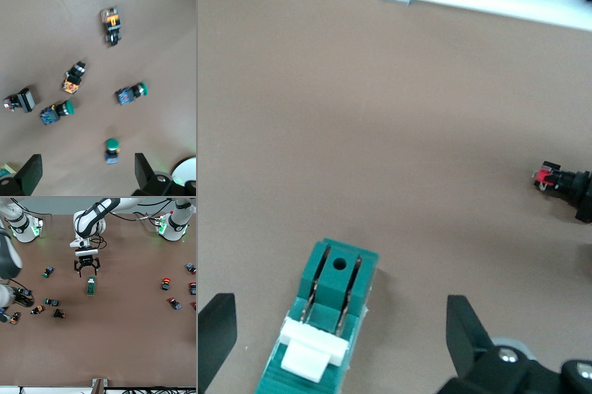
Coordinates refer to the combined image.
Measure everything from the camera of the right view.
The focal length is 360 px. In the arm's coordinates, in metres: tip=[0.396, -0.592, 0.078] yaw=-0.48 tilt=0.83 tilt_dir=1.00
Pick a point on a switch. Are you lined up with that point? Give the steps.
Switch: at (322, 323)
Going straight down, the gripper lands at: (337, 346)
Offset right in the image ~ -0.010 m
Offset up in the image ~ 0.016 m
Image right, in the arm's axes = (cos(yaw), sin(yaw)) = (cos(-0.48), sin(-0.48)) = (0.887, -0.462)
Image up, in the arm's axes = (-sin(yaw), cos(yaw)) = (0.462, 0.887)
Move = offset right * image right + offset up * image up = -0.010 * (0.887, -0.462) + 0.016 * (0.462, 0.887) = (-0.001, 0.019) m
Goal = tip + move = (0.396, -0.592) + (-0.001, 0.019) = (0.395, -0.573) m
Distance to move = sqrt((-0.001)**2 + 0.019**2) = 0.019 m
Lined up (within 0.02 m)? 0.019 < 0.02, so yes
